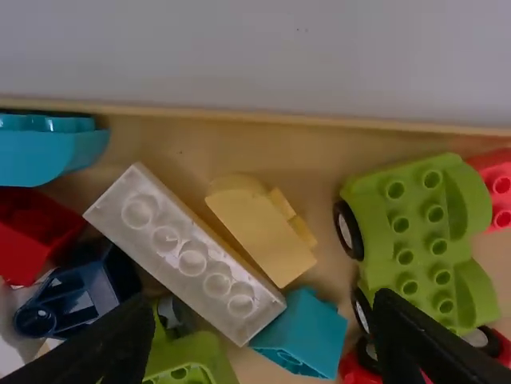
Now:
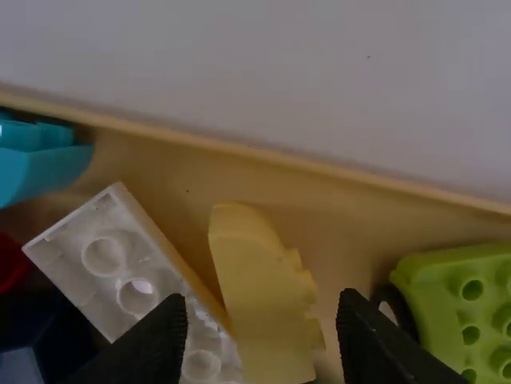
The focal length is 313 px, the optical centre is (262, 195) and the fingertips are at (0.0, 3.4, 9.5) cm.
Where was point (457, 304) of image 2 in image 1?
[386, 203]
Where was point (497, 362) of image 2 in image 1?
[426, 242]
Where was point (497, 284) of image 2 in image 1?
[417, 183]
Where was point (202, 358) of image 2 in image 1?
[218, 279]
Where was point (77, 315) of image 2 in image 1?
[126, 258]
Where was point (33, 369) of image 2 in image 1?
[103, 276]
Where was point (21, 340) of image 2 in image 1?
[93, 258]
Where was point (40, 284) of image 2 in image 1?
[93, 236]
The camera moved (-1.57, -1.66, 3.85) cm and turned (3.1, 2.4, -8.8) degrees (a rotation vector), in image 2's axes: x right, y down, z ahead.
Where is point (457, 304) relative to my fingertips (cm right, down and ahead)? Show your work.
Same point in image 1: (386, 203)
Lens distortion: small
Without the rotation = (386, 203) rotated by (-3.1, -2.4, 8.8) degrees = (368, 237)
Disparity in x = 368 − 457 = -89 px
Pixels from centre = 368 − 262 = 106 px
Depth = (focal length × move right − pixels from centre × move ahead) / disparity = (313 × (-1.57) − 106 × 3.85) / (-89) = (-491.41 − 408.1) / (-89) = -899.51 / (-89) = 10.1 cm
Right of the camera = (x − centre x) × depth / focal length = (457 − 262) × 10.1 / 313 = 6.3 cm
Down from the camera = (y − centre y) × depth / focal length = (304 − 195) × 10.1 / 313 = 3.5 cm
Offset = (right, down, depth) − fingertips = (6.3, 3.5, 10.1) − (0.0, 3.4, 9.5) = (6.3, 0.1, 0.6) cm
If I closed now, would that point be between the fingertips? no
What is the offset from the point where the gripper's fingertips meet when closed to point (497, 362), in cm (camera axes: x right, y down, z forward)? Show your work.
Same point in image 1: (426, 242)
Lens distortion: small
Without the rotation = (426, 242) rotated by (-3.1, -2.4, 8.8) degrees = (401, 282)
Disparity in x = 401 − 497 = -96 px
Pixels from centre = 401 − 262 = 139 px
Depth = (focal length × move right − pixels from centre × move ahead) / disparity = (313 × (-1.57) − 139 × 3.85) / (-96) = (-491.41 − 535.15) / (-96) = -1026.56 / (-96) = 10.7 cm
Right of the camera = (x − centre x) × depth / focal length = (497 − 262) × 10.7 / 313 = 8.0 cm
Down from the camera = (y − centre y) × depth / focal length = (362 − 195) × 10.7 / 313 = 5.7 cm
Offset = (right, down, depth) − fingertips = (8.0, 5.7, 10.7) − (0.0, 3.4, 9.5) = (8.0, 2.3, 1.2) cm
If I closed now, would that point be between the fingertips? no
